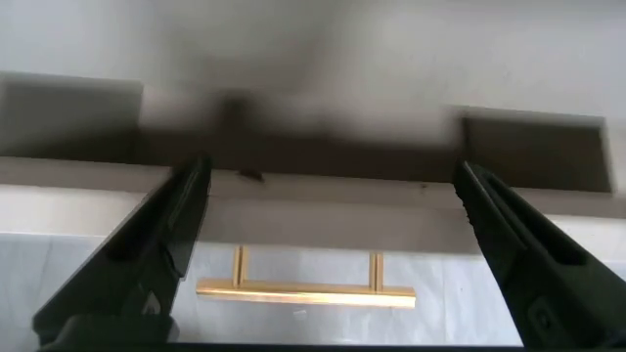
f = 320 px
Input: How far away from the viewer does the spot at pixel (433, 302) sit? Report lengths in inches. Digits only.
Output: 26.0
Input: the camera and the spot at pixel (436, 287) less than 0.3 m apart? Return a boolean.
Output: False
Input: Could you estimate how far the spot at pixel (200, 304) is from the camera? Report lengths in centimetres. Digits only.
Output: 61.3
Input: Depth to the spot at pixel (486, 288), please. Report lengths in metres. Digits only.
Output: 0.676
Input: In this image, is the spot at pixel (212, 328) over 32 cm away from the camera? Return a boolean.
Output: True
